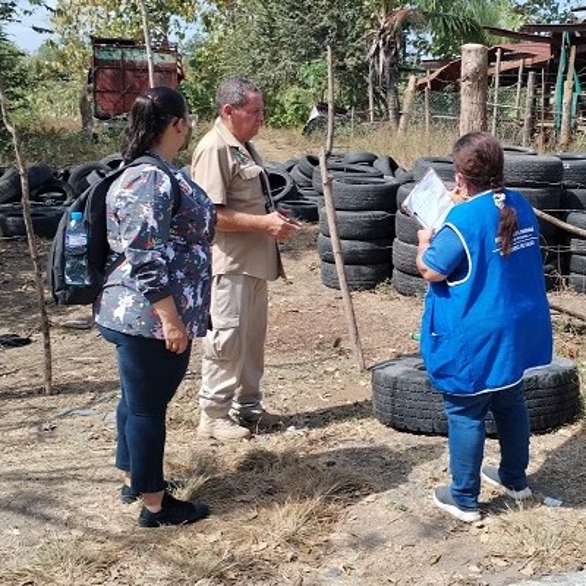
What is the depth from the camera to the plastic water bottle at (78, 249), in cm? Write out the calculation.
Edges: (73, 211), (77, 286)
Real span parallel to the image plane ~ 28.4 cm
Span in the image = sqrt((77 - 73)**2 + (286 - 211)**2) = 75 px
Focal length ~ 940 px
Distance from the camera = focal length * real span / span in the image = 940 * 28.4 / 75 = 355.9 cm
